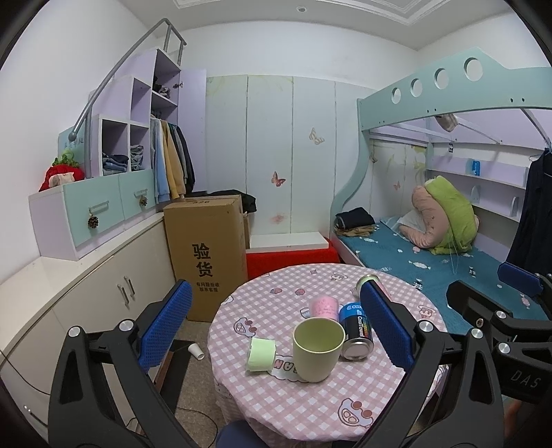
The surface at x=432, y=263 — depth? 1.15 metres
I'd like the distance from the camera to the surface at x=424, y=131. 1.38 metres
whats closer to the camera the surface at x=400, y=101 or the surface at x=196, y=189 the surface at x=400, y=101
What is the distance between the camera and the surface at x=278, y=211? 1.92 metres
